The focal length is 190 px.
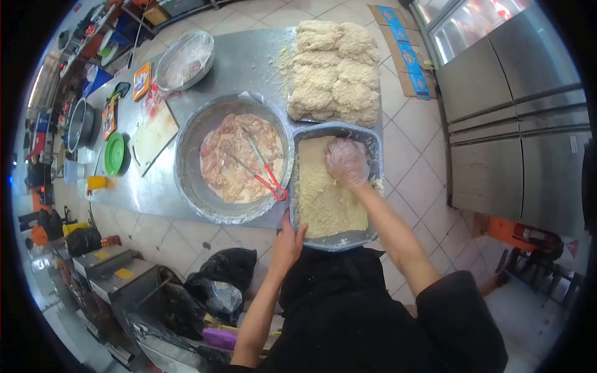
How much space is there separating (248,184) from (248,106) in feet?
0.800

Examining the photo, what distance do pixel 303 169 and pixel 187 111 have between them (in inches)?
20.42

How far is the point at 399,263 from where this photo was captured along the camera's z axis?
336 millimetres

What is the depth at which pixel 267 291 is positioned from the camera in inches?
16.08

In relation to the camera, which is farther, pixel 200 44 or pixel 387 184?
pixel 387 184

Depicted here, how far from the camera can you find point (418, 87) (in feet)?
4.287

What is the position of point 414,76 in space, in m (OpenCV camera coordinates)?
(0.984, -1.003, 1.311)

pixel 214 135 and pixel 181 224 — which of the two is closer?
pixel 214 135

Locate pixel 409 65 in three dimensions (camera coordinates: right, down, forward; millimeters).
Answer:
(962, -1120, 1308)

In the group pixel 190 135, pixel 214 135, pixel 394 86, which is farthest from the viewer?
pixel 394 86

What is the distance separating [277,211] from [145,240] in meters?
1.765

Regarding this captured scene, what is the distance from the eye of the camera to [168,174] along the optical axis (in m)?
0.611

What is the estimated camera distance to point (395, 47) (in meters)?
1.290

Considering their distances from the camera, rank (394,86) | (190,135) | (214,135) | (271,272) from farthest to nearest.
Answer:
(394,86) > (214,135) > (190,135) > (271,272)

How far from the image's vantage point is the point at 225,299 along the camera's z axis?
1001mm

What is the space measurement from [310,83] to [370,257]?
0.521 meters

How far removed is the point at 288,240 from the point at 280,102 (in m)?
0.442

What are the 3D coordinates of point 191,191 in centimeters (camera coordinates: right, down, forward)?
(-34.7, 1.2, 50.8)

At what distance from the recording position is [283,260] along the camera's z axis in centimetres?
45.5

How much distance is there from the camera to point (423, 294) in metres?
0.219

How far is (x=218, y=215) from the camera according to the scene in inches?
19.44

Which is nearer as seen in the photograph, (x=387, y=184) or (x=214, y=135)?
(x=214, y=135)

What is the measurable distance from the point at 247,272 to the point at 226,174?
887 mm
